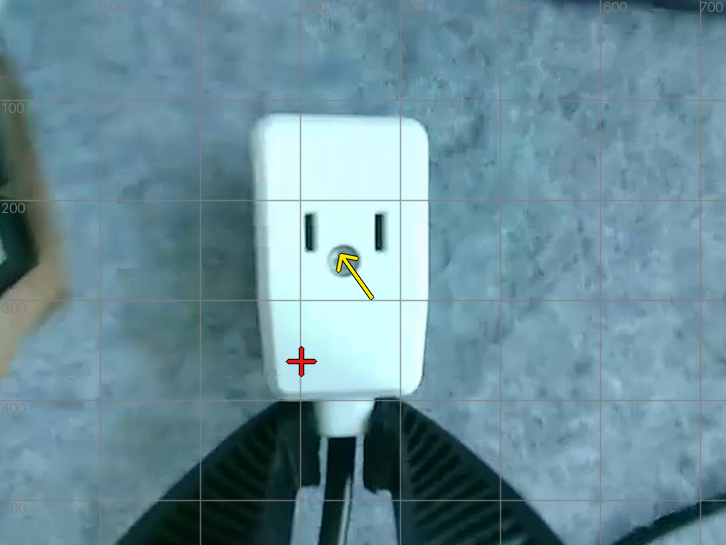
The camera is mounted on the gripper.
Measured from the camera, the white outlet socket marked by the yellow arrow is 10.4 cm away.
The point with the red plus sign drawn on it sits 10.5 cm from the camera.
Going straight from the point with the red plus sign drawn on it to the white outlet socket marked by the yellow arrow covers 2.0 cm.
